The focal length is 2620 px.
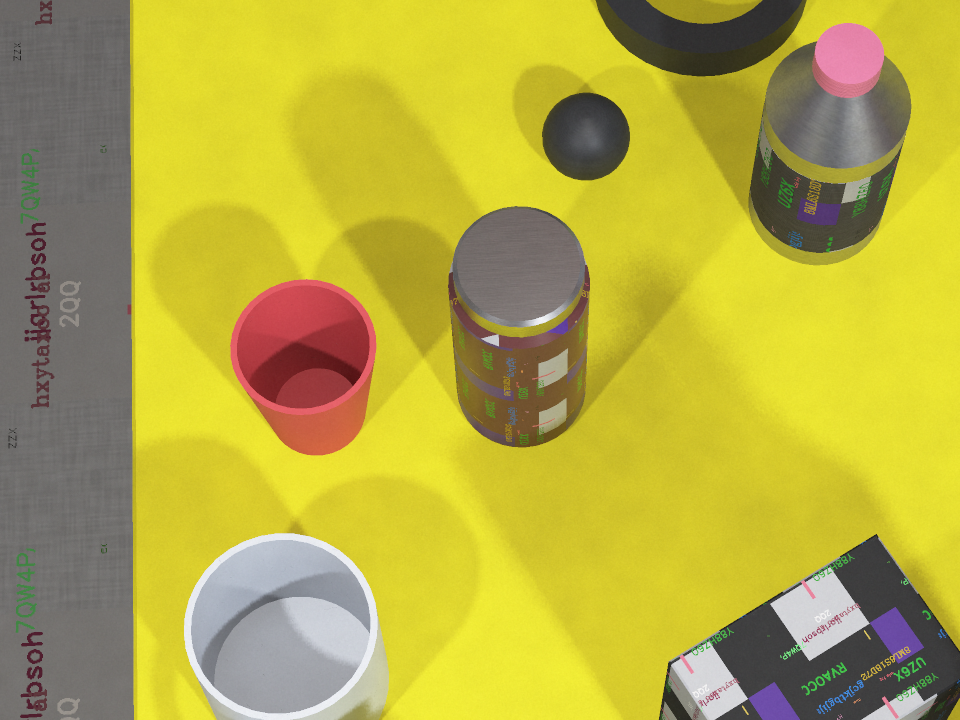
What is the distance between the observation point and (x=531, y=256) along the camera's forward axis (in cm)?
110.9

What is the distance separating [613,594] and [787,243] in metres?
0.191

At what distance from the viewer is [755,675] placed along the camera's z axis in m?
1.014

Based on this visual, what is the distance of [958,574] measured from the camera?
120.8cm

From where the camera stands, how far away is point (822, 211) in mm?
1211

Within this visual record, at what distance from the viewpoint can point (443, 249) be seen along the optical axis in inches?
50.19

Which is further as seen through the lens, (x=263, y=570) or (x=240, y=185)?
(x=240, y=185)

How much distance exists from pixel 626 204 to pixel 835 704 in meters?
0.349

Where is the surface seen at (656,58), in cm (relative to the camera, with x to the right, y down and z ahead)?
(8.8, -15.0, 130.1)

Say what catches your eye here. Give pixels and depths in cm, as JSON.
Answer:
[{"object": "jar", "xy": [519, 325], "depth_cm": 109.9}, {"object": "bottle", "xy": [828, 147], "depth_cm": 116.3}]

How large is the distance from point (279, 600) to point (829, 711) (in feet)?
0.992

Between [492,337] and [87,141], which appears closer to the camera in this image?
[492,337]

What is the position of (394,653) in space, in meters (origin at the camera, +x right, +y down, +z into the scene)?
(-0.039, 0.135, 1.200)

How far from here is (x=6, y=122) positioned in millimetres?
1986

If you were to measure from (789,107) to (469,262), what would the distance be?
6.67 inches

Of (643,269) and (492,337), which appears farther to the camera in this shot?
(643,269)

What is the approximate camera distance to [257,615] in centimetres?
120.4

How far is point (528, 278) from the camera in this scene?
1.105m
